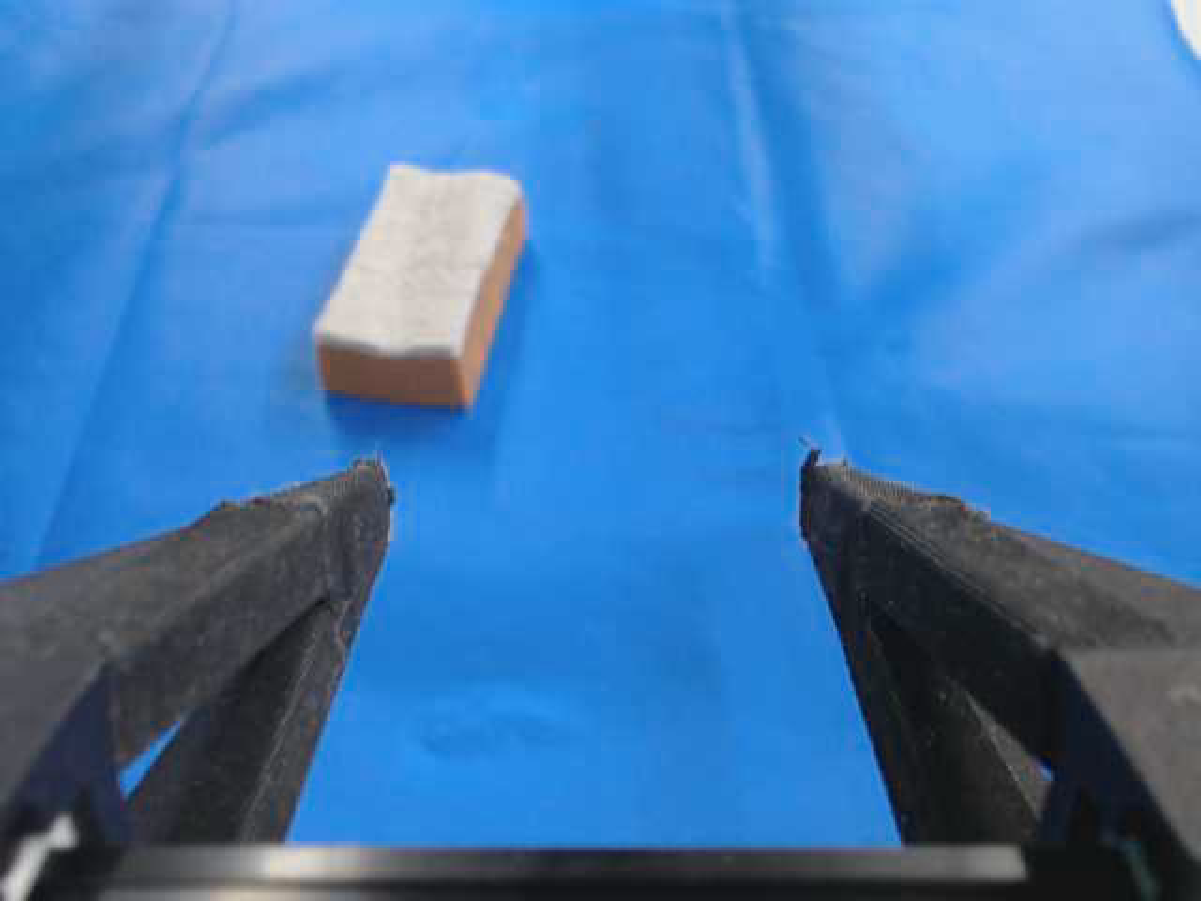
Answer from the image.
What's the distance to the blue cloth-covered counter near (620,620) from the camera position, in cm? Roughly is fine. Number only.

37

What's the distance to the small rectangular sponge from the camera position, in cm? Roughly is fine. Number only.

45

Could you tell me the width of the small rectangular sponge, in cm? Roughly is fine. Number only.

6

